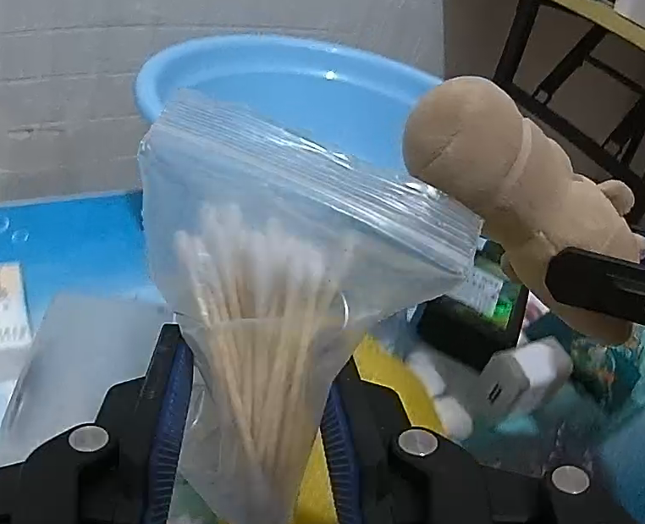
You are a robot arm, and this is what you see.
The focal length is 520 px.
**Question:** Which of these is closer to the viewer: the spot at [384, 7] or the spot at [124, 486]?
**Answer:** Of the spot at [124, 486] and the spot at [384, 7], the one nearer the lens is the spot at [124, 486].

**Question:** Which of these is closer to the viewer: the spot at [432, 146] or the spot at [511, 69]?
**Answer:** Of the spot at [511, 69] and the spot at [432, 146], the one nearer the lens is the spot at [432, 146].

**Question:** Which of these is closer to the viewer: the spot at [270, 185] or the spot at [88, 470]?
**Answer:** Of the spot at [88, 470] and the spot at [270, 185], the one nearer the lens is the spot at [88, 470].

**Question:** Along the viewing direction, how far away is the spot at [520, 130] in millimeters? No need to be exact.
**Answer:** From the viewpoint of this photo, the spot at [520, 130] is 152 mm away.

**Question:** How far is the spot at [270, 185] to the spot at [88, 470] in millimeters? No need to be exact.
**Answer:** Between the spot at [270, 185] and the spot at [88, 470], the distance is 66 mm.

